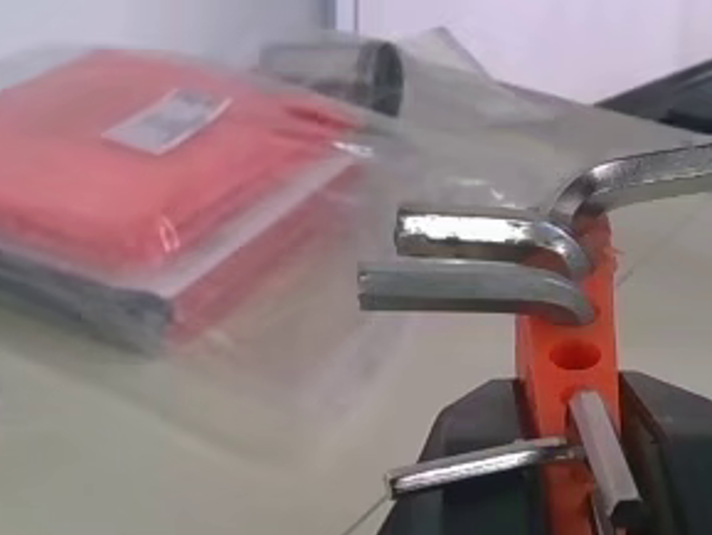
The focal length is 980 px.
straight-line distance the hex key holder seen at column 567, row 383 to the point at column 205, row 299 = 14.3 in
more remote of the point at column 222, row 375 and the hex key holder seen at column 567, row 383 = The point at column 222, row 375
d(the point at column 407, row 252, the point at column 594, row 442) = 0.9 in
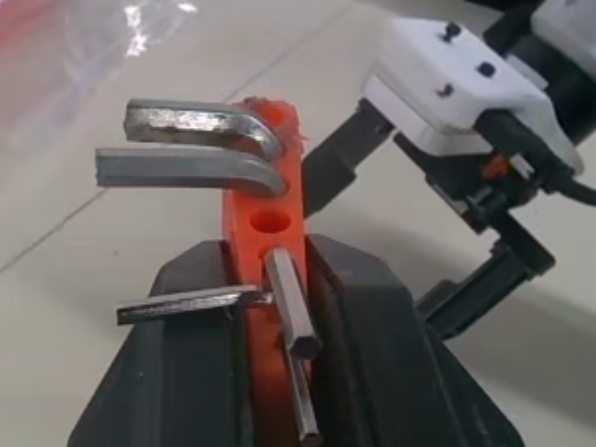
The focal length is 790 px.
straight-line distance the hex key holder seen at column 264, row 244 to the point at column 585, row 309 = 12.6 in
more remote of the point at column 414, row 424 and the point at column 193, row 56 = The point at column 193, row 56
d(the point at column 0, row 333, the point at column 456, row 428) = 10.2 in
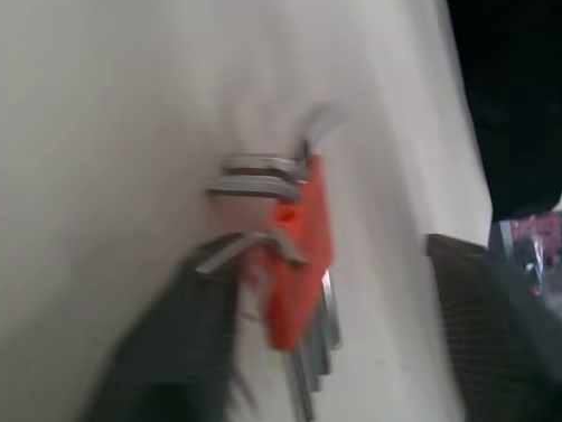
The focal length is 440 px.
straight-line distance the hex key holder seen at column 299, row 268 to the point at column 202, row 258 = 0.8 in
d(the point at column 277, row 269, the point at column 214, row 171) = 1.0 in
